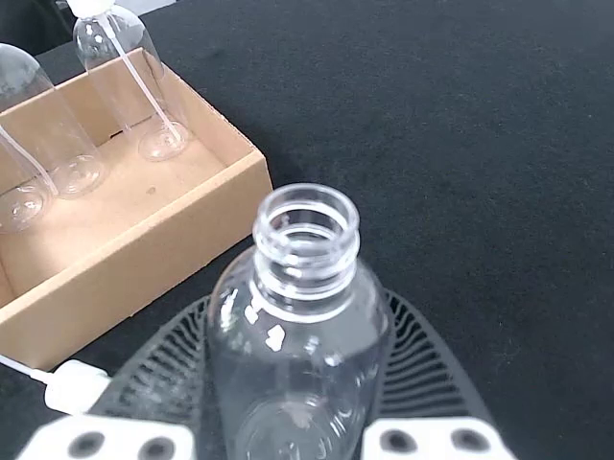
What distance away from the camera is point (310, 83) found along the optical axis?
0.31m

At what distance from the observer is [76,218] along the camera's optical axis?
270 millimetres

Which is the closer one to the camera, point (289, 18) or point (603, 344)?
point (603, 344)

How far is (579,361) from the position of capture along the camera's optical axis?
0.19m

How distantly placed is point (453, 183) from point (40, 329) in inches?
8.76

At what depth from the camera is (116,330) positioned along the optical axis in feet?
0.74

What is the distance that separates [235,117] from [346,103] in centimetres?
7.8

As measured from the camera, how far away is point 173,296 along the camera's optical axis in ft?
0.77

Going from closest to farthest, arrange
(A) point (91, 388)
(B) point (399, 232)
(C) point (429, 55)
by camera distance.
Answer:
(A) point (91, 388)
(B) point (399, 232)
(C) point (429, 55)

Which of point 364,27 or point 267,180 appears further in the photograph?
point 364,27

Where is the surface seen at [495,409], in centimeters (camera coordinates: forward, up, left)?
(18.7, -7.9, -8.3)

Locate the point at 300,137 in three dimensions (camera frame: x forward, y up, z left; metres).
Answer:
(0.287, 0.058, 0.001)

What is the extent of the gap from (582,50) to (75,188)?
351 millimetres

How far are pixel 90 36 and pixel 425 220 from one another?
20.7cm

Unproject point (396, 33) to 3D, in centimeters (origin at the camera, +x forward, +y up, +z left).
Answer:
(33.3, 14.6, -7.2)

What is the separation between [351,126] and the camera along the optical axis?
0.29 metres

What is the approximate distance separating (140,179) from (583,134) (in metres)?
0.27

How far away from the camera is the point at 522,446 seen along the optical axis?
179 millimetres

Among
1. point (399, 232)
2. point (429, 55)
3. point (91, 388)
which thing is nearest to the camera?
point (91, 388)

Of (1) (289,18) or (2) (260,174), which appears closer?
(2) (260,174)

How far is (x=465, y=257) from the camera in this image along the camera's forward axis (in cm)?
22.6

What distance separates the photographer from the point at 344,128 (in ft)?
0.94

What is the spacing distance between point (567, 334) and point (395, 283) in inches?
3.14
